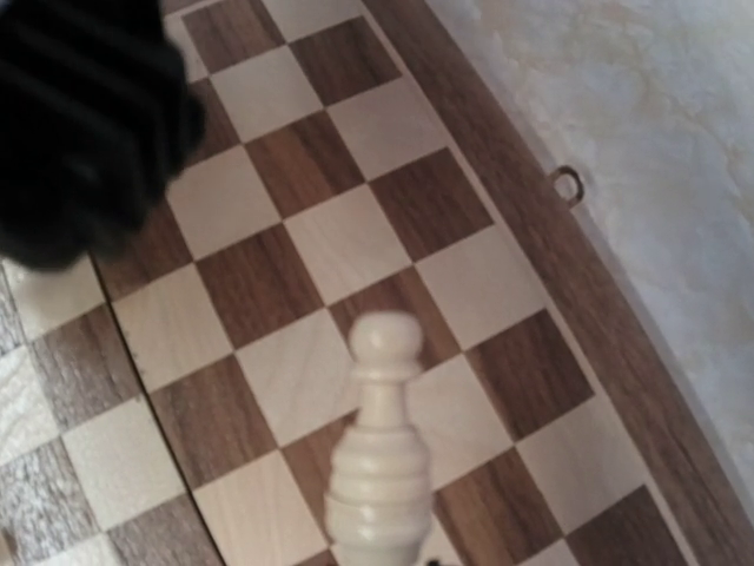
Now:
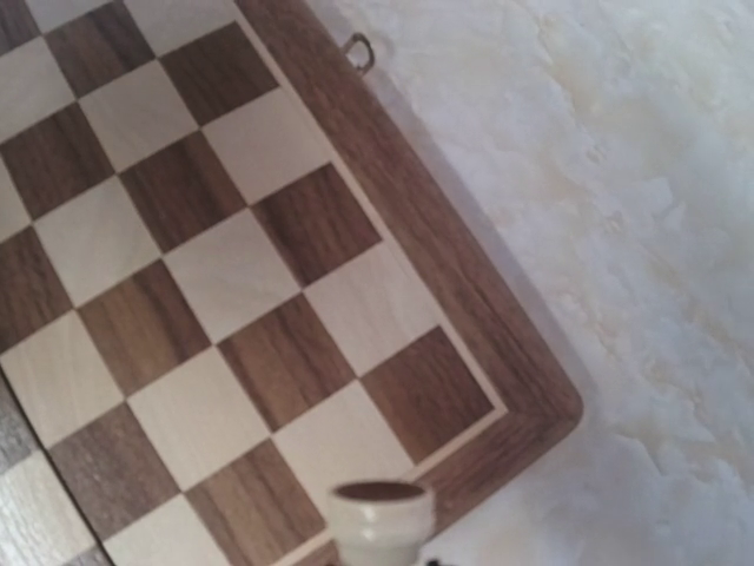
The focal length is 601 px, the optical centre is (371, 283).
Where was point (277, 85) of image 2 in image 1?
[491, 222]
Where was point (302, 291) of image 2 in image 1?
[514, 446]
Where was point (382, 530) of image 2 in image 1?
moved
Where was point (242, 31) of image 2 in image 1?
[454, 160]
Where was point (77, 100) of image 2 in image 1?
[282, 221]
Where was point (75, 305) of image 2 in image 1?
[280, 445]
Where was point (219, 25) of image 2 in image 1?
[431, 150]
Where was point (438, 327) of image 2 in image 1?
[643, 486]
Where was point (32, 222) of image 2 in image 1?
[234, 351]
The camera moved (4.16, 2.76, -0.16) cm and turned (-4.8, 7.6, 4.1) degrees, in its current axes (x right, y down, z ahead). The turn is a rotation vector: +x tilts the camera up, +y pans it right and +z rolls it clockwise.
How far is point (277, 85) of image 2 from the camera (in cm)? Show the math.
In image 1: (491, 222)
Lens distortion: small
With the camera's turn undone = (491, 222) rotated by (4.8, -7.6, -4.1) degrees = (404, 166)
Disparity in x = 404 − 277 = 127 px
Pixels from centre = 404 − 371 = 33 px
Depth = (focal length × move right − pixels from centre × move ahead) / disparity = (601 × 4.16 − 33 × (-0.16)) / 127 = (2500.16 − (-5.28)) / 127 = 2505.44 / 127 = 19.7 cm
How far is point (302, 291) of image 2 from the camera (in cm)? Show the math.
In image 1: (514, 446)
Lens distortion: small
With the camera's turn undone = (514, 446) rotated by (4.8, -7.6, -4.1) degrees = (439, 383)
Disparity in x = 439 − 302 = 137 px
Pixels from centre = 439 − 371 = 68 px
Depth = (focal length × move right − pixels from centre × move ahead) / disparity = (601 × 4.16 − 68 × (-0.16)) / 137 = (2500.16 − (-10.88)) / 137 = 2511.04 / 137 = 18.3 cm
